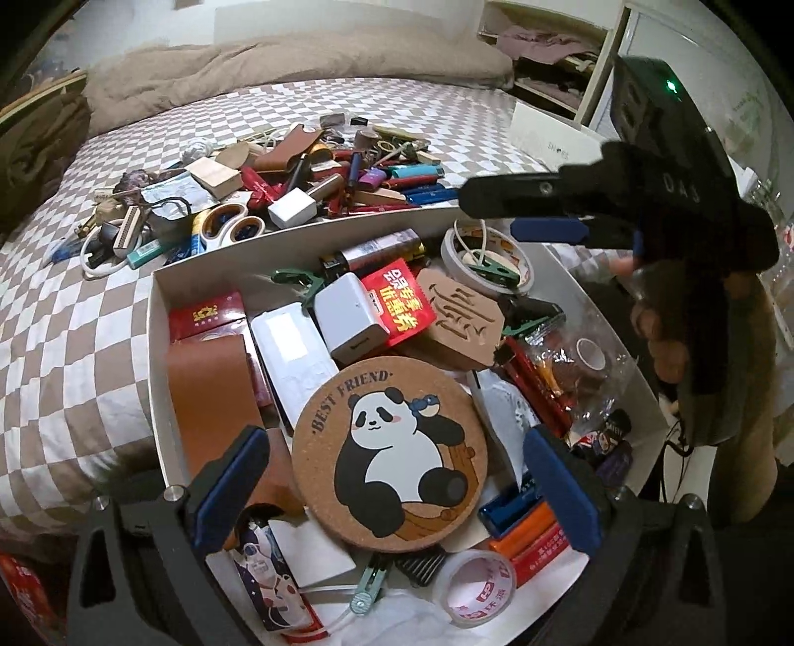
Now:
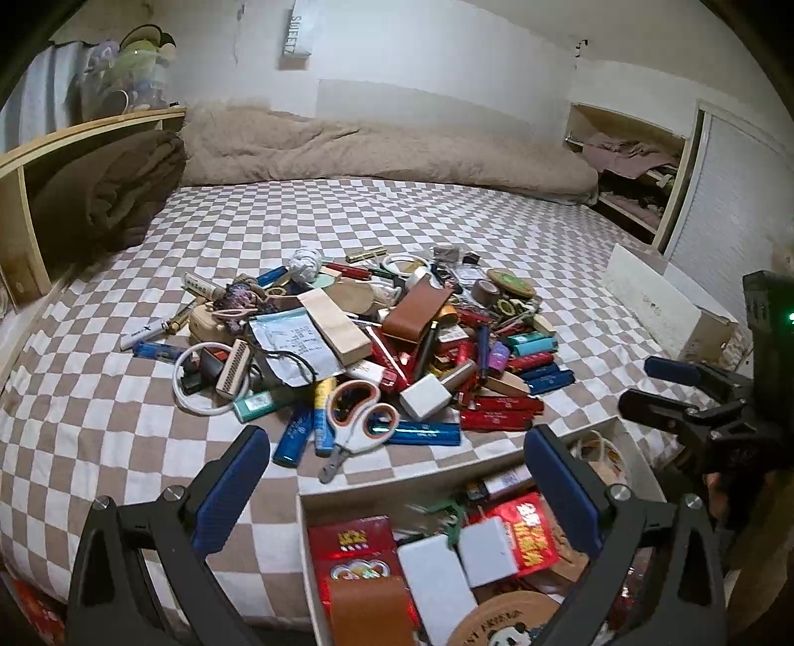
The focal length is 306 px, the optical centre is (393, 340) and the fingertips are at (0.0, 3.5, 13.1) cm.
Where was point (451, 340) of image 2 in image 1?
[323, 169]
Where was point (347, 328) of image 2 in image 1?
[221, 171]
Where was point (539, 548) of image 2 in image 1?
[411, 309]
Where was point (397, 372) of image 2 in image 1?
[264, 193]
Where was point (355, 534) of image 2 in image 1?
[208, 310]
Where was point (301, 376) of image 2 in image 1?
[179, 212]
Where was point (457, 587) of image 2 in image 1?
[313, 351]
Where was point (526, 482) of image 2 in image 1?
[387, 249]
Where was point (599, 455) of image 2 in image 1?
[483, 241]
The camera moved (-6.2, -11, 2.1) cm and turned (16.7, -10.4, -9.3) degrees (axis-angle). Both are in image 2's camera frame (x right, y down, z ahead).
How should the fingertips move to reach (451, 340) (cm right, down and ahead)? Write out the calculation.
Same point in image 1: (323, 169)
Lens distortion: too large to triangulate
Estimated depth ≈ 35.4 cm
Right of the camera = (x − centre x) × depth ÷ focal length = (451 − 393) × 35.4 ÷ 306 = 6.7 cm
Down from the camera = (y − centre y) × depth ÷ focal length = (340 − 340) × 35.4 ÷ 306 = 0.0 cm
Offset = (right, down, depth) − fingertips = (6.7, 0.0, 35.4) − (0.0, 3.5, 13.1) = (6.7, -3.5, 22.3) cm
Is that point where the fingertips would close? no
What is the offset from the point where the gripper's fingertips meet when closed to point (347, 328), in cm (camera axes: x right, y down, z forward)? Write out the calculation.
Same point in image 1: (221, 171)
Lens distortion: too large to triangulate
Estimated depth ≈ 30.9 cm
Right of the camera = (x − centre x) × depth ÷ focal length = (347 − 393) × 30.9 ÷ 306 = -4.6 cm
Down from the camera = (y − centre y) × depth ÷ focal length = (328 − 340) × 30.9 ÷ 306 = -1.2 cm
Offset = (right, down, depth) − fingertips = (-4.6, -1.2, 30.9) − (0.0, 3.5, 13.1) = (-4.6, -4.7, 17.8) cm
Is that point where the fingertips would close? no
